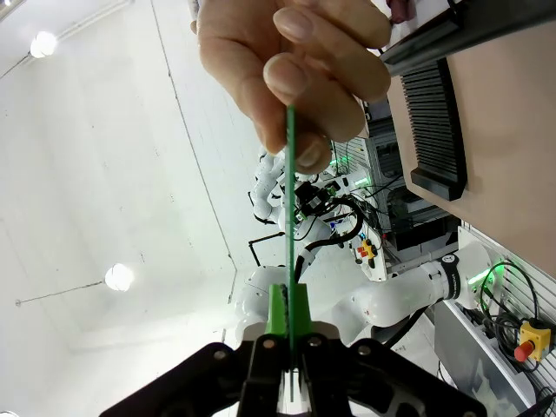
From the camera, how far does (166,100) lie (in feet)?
15.048

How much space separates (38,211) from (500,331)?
6.311 metres

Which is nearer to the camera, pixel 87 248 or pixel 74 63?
pixel 74 63

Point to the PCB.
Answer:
(288, 199)

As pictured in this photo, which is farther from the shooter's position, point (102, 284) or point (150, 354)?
point (102, 284)

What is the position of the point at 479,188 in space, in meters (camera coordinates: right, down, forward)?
(0.375, -0.049, 0.503)

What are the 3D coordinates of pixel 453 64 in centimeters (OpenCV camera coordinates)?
(31.1, -26.9, 45.3)

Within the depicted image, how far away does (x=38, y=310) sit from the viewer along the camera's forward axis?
3.908m

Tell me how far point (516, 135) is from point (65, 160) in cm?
588.2

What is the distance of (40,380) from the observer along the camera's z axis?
333.7 cm

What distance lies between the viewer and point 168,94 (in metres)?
4.553

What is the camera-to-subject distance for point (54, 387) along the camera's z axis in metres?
3.269

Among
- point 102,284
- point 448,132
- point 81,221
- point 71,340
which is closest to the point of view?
point 448,132

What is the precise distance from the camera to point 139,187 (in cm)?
498.5

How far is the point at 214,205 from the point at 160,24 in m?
3.226

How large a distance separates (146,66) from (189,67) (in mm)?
722

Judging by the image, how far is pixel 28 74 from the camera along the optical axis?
12.484ft

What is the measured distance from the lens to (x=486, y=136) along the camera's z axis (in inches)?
17.17
